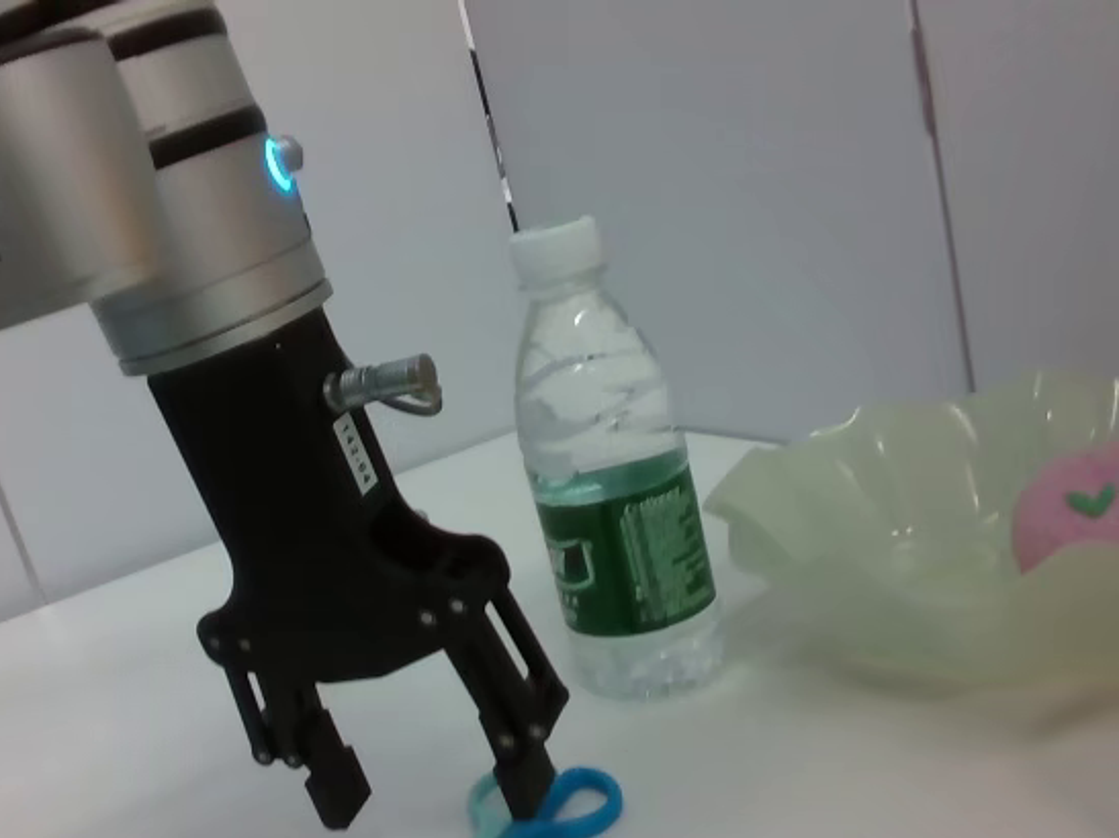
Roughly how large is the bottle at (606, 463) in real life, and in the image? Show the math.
True size ≈ 17.4 cm
Edge pixels: (548, 227), (664, 693)
Size in pixels = √((664 − 548)² + (693 − 227)²) = 480 px
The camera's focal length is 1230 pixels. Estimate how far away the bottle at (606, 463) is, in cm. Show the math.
Distance from the camera = focal length × true size ÷ size in pixels = 1230 × 17.4 ÷ 480 = 44.6 cm
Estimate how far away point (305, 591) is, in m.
0.321
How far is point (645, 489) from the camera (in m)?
0.437
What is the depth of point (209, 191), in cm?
27.7
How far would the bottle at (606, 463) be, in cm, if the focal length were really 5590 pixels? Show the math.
Distance from the camera = focal length × true size ÷ size in pixels = 5590 × 17.4 ÷ 480 = 202.6 cm
